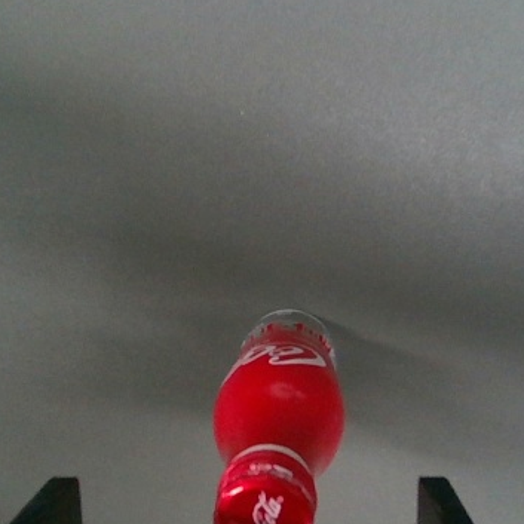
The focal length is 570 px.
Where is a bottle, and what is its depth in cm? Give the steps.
Pixel: (279, 408)
Opposite edges: (215, 439), (339, 439)
Size in the image = 339 - 215 = 124 px
True size: about 4.5 cm
Distance = focal length * true size / size in the image = 570 * 4.5 / 124 = 20.7 cm
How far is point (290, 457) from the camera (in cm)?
16.0
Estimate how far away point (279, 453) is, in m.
0.162
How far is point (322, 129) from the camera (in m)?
0.312
